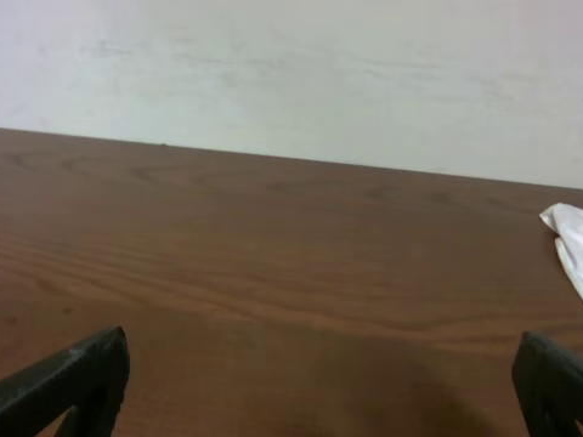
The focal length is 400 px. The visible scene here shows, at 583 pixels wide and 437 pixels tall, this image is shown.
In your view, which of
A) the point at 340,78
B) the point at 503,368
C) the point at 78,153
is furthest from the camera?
the point at 78,153

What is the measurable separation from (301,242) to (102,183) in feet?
0.93

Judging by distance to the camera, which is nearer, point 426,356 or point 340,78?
point 426,356

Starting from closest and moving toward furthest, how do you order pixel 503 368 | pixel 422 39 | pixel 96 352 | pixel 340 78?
1. pixel 96 352
2. pixel 503 368
3. pixel 422 39
4. pixel 340 78

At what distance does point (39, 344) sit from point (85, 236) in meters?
0.14

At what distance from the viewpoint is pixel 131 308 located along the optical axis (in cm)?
33.7

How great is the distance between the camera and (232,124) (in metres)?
0.60

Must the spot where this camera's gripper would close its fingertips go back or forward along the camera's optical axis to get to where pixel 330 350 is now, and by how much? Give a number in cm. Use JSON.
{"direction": "forward", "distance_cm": 20.7}

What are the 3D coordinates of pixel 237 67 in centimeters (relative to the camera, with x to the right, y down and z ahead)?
(-7.4, -21.2, 55.8)

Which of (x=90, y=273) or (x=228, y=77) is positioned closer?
(x=90, y=273)

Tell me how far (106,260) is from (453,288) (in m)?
0.33

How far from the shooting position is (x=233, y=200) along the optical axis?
0.50 metres

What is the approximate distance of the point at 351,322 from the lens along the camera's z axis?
0.33 meters

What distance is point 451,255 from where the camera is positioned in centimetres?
40.8

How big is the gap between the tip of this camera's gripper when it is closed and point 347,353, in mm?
218

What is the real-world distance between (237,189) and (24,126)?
1.387 ft

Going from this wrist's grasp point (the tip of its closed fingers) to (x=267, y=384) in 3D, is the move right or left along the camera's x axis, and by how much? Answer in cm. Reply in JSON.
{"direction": "left", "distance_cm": 2.3}

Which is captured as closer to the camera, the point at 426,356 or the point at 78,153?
the point at 426,356

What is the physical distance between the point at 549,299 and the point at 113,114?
2.107ft

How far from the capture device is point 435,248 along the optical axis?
16.46 inches

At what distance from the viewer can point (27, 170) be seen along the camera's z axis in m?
0.56

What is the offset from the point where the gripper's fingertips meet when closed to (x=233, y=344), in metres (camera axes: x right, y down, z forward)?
(-0.050, 0.062, 0.211)

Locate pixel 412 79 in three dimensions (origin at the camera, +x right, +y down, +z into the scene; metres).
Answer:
(0.164, -0.188, 0.519)

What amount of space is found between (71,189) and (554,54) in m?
0.63

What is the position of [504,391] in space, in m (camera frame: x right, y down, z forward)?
(0.153, 0.124, 0.270)

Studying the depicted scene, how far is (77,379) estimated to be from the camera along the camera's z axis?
0.260 feet

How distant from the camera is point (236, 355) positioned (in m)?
0.30
